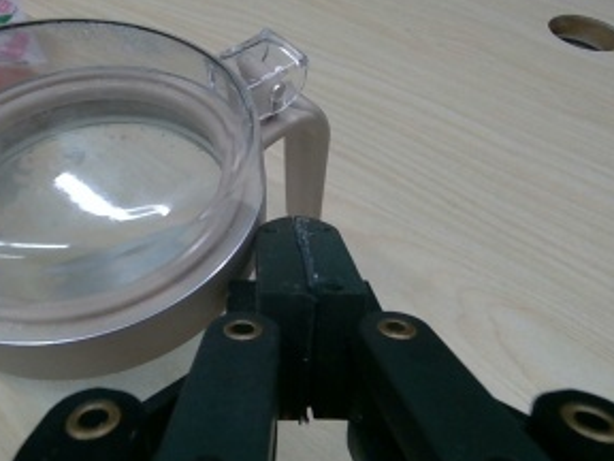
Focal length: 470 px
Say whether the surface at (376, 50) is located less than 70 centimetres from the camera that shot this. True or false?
True.

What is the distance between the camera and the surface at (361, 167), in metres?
0.240 metres.

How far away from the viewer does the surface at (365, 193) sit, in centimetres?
23.0 centimetres.

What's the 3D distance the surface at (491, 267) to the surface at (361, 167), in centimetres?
7.6 centimetres.

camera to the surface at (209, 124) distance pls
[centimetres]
10.0 centimetres.

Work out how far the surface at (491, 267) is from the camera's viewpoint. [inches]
8.3 inches.

